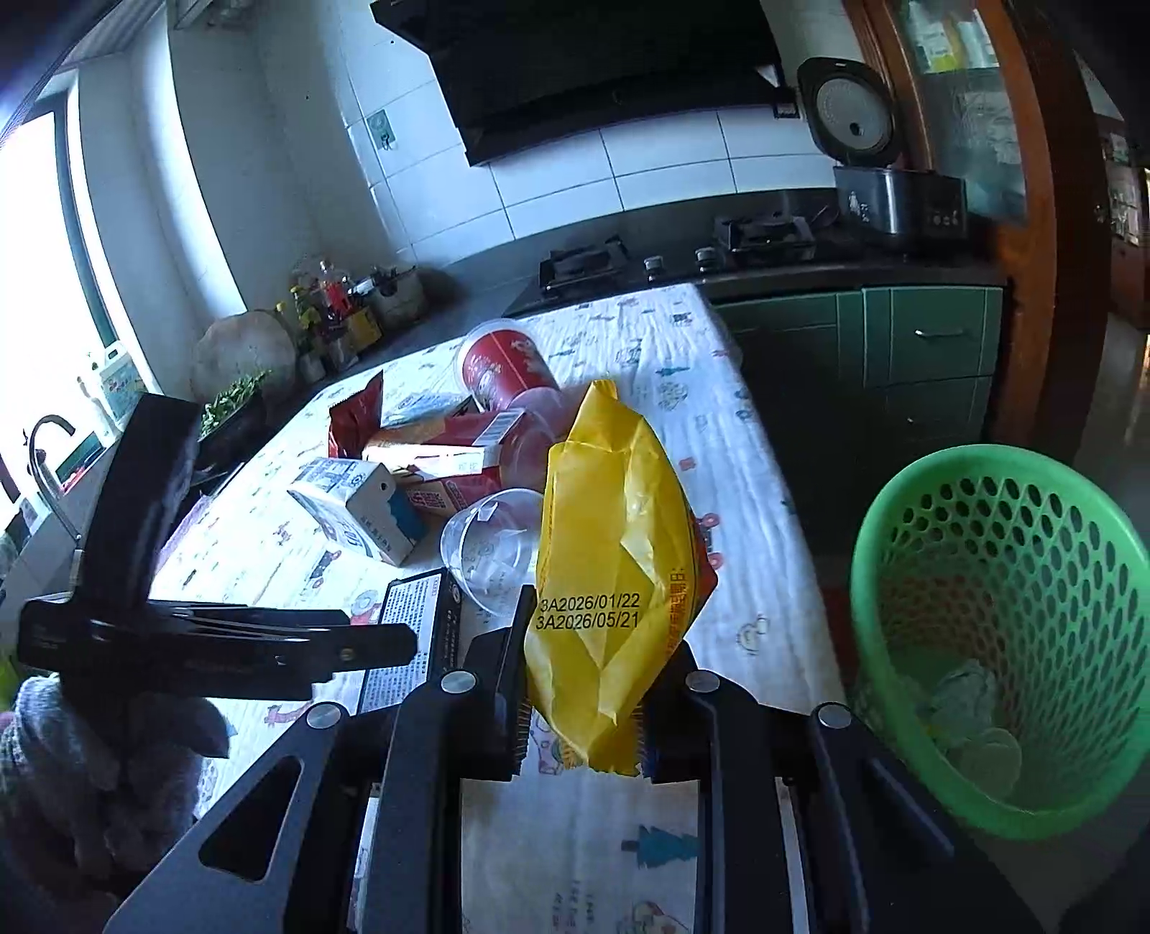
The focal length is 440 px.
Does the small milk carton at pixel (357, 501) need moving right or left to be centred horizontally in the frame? right
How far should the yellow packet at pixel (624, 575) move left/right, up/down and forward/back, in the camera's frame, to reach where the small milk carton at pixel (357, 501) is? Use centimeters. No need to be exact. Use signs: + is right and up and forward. [-15, 1, 17]
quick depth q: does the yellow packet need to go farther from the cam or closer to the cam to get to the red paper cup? farther
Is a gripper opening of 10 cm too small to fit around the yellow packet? no
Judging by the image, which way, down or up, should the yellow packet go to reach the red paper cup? up
